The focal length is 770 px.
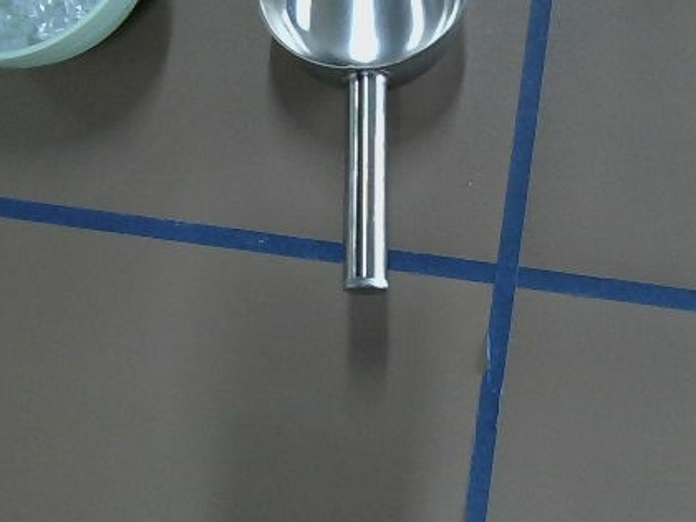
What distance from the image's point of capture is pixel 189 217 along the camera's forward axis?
0.382 metres

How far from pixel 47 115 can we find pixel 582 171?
0.269 metres

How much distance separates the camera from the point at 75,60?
1.307ft

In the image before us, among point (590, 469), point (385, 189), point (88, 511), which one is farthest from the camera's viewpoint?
point (88, 511)

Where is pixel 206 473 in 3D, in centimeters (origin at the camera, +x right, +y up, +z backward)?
(-6.5, -9.8, -36.8)

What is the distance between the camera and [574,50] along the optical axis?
0.363 m

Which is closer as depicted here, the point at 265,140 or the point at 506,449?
the point at 506,449

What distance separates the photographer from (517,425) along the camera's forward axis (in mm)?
349

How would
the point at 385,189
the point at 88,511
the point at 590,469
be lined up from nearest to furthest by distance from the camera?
the point at 385,189 < the point at 590,469 < the point at 88,511

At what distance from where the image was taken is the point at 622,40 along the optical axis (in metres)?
0.360

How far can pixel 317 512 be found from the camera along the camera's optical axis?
1.177ft

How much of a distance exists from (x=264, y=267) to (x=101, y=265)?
0.265 ft

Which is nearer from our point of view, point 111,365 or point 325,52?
point 325,52

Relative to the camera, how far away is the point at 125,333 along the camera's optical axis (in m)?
0.380

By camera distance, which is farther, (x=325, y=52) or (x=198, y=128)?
(x=198, y=128)

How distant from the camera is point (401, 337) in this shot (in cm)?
36.1

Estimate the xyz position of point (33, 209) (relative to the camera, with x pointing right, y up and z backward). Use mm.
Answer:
(-156, 26, -394)

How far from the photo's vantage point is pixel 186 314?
14.85 inches

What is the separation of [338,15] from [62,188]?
163 mm

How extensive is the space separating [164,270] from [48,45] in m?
0.114

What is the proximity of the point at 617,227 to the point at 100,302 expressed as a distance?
0.823 ft

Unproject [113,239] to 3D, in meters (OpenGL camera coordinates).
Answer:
(-0.115, 0.011, -0.386)

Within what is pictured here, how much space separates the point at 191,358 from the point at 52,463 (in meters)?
0.082
